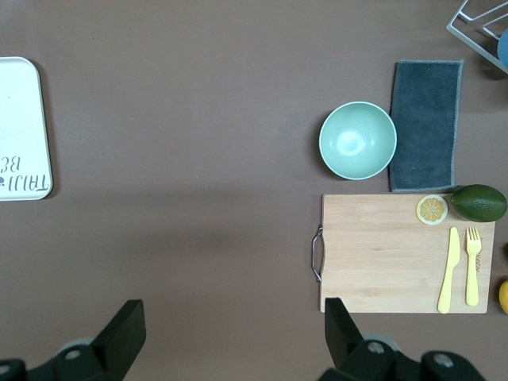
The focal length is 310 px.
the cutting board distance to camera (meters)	0.592
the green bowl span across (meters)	0.132
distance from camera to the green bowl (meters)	0.563
